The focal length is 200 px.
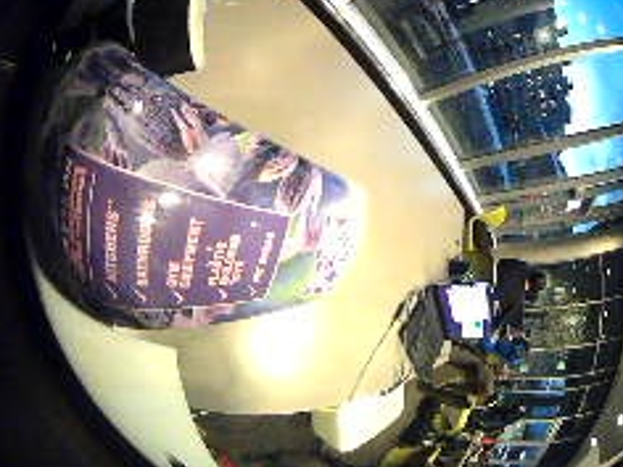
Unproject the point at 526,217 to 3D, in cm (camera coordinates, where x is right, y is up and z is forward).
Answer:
(408.6, 5.0, 237.6)

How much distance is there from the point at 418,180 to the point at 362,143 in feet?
1.127

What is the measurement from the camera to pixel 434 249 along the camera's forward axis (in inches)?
29.31

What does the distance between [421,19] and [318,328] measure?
1.967 meters

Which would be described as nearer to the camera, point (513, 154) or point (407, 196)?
point (407, 196)

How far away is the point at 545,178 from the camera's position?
4.822 feet

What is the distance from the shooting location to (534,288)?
90.2 centimetres

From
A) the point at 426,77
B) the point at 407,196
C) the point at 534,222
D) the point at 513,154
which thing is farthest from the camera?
the point at 534,222

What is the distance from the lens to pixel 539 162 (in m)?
1.328

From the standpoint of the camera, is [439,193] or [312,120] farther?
[439,193]

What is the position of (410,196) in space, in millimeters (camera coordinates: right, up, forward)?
(349, 125, 642)

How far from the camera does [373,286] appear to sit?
0.517m

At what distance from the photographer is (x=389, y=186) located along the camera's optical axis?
56.6 centimetres

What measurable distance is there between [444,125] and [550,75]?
4.281ft

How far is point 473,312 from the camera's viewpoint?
60.8cm

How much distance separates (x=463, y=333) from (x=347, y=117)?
39.07 inches

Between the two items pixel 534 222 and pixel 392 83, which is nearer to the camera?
pixel 392 83

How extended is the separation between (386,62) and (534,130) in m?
1.875

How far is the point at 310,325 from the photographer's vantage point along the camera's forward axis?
41.0 cm

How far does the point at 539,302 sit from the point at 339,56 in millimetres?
5781

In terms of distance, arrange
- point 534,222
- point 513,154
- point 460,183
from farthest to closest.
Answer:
point 534,222 → point 460,183 → point 513,154

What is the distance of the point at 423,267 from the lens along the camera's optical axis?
67.9 centimetres

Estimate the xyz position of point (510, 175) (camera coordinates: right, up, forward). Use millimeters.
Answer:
(2856, 725, 1831)
